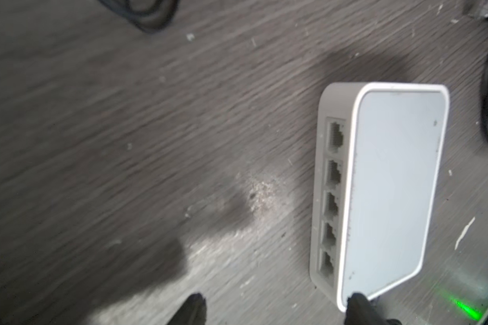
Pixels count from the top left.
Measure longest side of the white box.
10.3cm
